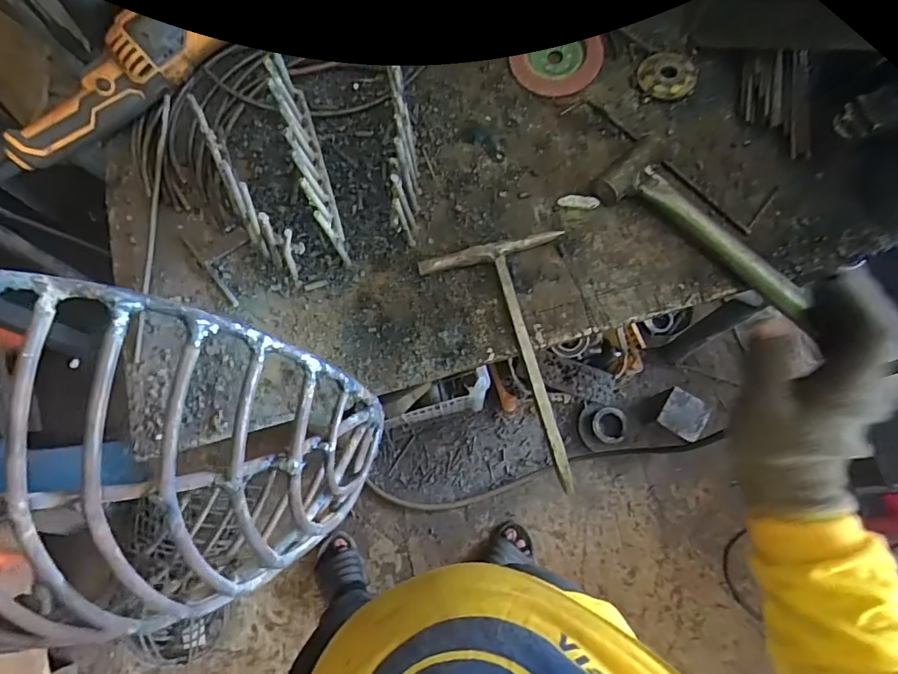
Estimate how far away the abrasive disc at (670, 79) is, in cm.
51.7
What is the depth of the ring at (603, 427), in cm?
125.6
